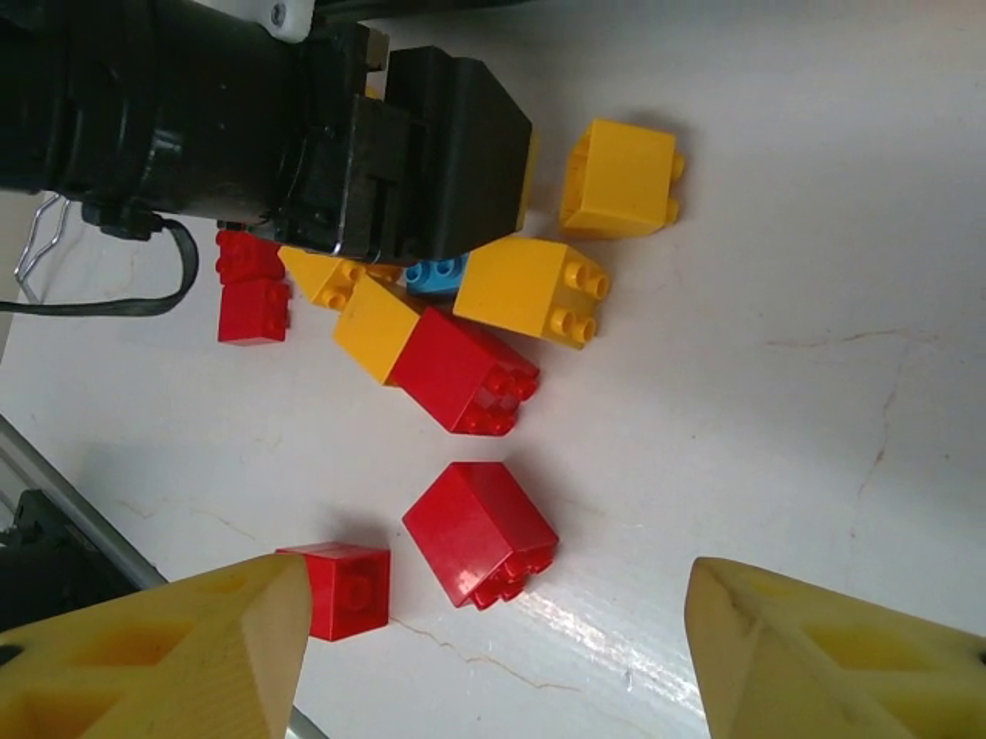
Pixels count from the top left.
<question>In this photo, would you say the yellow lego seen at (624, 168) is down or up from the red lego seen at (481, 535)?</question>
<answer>up</answer>
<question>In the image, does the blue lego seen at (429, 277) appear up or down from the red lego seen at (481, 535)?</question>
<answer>up</answer>
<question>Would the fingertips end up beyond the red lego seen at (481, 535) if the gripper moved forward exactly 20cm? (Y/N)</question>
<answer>Y</answer>
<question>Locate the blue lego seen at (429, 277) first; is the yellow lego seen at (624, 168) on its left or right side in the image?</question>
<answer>right</answer>
